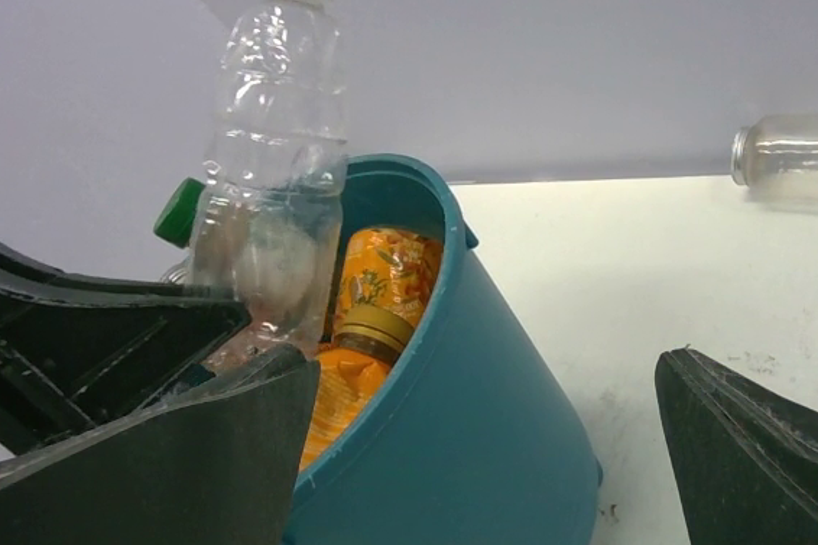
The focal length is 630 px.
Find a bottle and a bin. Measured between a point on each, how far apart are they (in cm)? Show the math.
Bottle: at (265, 233), depth ≈ 28.9 cm
Bin: at (440, 525), depth ≈ 29.0 cm
Gap across the image ≈ 15.8 cm
Depth gap = 29.0 - 28.9 = 0.1 cm
Total distance = √(gap across the image² + depth gap²) = √(15.8² + 0.1²) = 15.8 cm
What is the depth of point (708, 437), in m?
0.116
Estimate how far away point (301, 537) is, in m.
0.246
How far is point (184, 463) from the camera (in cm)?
8.7
